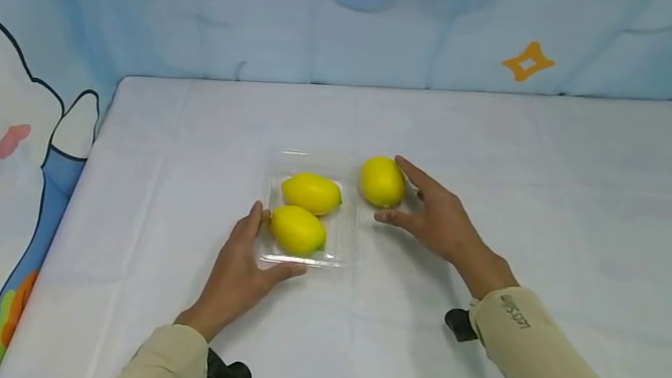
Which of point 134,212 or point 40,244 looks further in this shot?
point 134,212

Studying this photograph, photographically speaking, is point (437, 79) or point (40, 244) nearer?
point (40, 244)

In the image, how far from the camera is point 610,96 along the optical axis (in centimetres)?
84.9

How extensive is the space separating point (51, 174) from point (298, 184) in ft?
1.089

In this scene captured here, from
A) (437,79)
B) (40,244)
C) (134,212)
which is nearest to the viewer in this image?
(40,244)

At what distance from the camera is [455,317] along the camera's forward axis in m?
0.587

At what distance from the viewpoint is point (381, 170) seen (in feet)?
2.201

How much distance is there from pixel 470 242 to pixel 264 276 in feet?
0.737

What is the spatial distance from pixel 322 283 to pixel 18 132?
41.8cm

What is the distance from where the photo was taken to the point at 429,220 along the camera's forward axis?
59.9cm

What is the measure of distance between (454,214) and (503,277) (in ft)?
0.280

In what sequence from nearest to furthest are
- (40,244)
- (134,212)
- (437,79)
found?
(40,244), (134,212), (437,79)

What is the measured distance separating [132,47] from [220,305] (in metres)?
0.467

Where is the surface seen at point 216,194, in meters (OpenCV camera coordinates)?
(-0.167, 0.010, 0.683)

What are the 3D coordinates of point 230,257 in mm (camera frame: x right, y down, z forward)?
(-117, 86, 553)

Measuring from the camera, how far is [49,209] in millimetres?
598

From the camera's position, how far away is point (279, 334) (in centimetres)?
59.3

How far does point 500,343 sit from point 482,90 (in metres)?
0.465

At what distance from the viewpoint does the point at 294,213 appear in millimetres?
627

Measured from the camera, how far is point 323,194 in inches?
25.38

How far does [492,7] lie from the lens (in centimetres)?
65.2

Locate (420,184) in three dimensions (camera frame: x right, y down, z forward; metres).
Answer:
(0.099, -0.008, 0.635)
